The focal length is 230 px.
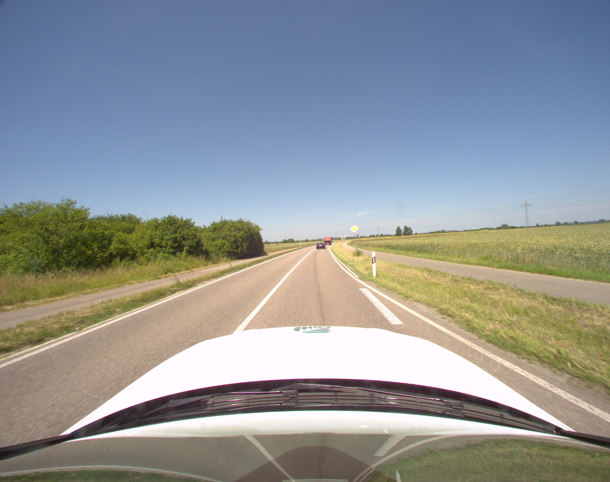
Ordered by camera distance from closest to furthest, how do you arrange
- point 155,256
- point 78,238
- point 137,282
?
1. point 137,282
2. point 78,238
3. point 155,256

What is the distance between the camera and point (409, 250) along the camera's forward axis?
23.3m

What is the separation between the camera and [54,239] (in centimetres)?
1470

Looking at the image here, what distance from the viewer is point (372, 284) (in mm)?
8122

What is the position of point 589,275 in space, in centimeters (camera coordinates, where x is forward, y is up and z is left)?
(733, -115, -898)

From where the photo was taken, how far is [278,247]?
58.9 metres

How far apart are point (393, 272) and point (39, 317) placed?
1289 centimetres

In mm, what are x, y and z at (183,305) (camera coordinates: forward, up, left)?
(5791, -1643, 3189)

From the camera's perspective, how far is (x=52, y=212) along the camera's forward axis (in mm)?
16401

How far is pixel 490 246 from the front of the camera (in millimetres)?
14342

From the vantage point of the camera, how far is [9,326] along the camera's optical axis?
6.03 m

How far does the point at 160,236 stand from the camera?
2202 cm

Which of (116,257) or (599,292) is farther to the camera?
(116,257)

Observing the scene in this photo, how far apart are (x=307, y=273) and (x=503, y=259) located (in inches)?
394

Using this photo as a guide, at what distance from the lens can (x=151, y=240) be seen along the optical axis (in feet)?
72.1

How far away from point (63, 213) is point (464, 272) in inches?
964

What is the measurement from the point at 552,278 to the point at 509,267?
7.80 ft

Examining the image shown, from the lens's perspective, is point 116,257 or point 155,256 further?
point 155,256

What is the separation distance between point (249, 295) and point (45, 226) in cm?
1724

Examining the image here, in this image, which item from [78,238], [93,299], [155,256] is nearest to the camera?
[93,299]

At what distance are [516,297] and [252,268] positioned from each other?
11.9m

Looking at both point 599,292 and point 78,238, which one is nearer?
point 599,292

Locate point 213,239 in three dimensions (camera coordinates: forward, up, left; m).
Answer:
(30.53, 0.00, 12.88)
